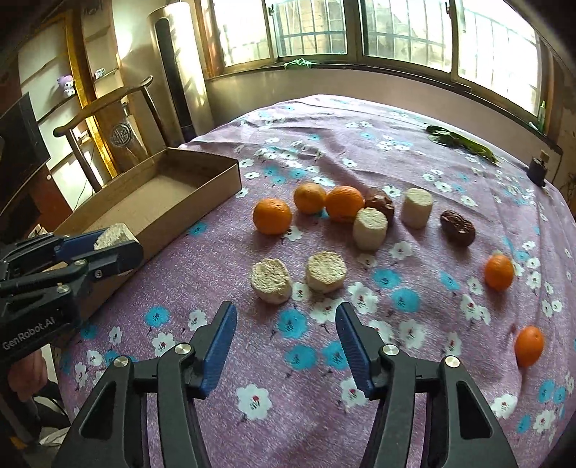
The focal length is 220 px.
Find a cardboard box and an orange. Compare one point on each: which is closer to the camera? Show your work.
Cardboard box: pixel (165, 194), depth ≈ 28.3 cm
Orange: pixel (273, 215), depth ≈ 19.1 cm
Depths: 19.1 < 28.3
Answer: orange
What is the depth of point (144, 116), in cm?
139.7
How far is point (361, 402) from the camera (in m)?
0.105
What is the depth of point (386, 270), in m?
0.167
